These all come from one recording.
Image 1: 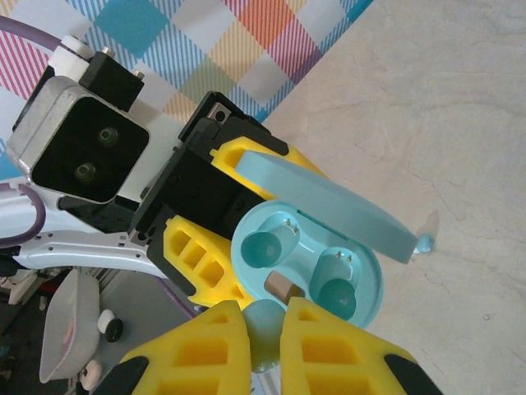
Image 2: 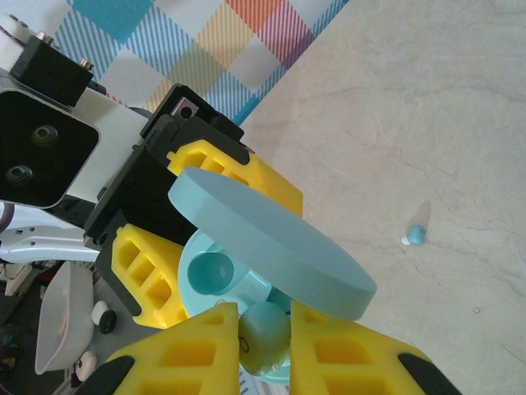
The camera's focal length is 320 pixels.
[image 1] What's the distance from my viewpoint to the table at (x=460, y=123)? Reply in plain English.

It's 16.1 in away.

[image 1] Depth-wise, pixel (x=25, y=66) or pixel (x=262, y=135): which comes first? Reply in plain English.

Should be pixel (x=262, y=135).

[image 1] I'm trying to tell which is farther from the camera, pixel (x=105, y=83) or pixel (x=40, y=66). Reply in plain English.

It's pixel (x=40, y=66).

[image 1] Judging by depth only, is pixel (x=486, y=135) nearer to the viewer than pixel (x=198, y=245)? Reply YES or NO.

NO

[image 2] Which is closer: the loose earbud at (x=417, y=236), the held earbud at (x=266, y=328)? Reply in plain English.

The held earbud is nearer the lens.

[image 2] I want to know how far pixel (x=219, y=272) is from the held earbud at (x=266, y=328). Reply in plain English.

roughly 1.5 in

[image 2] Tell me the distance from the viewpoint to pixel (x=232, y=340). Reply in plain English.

That's 2.7 in.

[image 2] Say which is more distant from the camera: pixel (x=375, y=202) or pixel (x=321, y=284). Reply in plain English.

Pixel (x=375, y=202) is the farther one.

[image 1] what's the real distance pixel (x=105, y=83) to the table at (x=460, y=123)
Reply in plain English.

That's roughly 16.7 in.

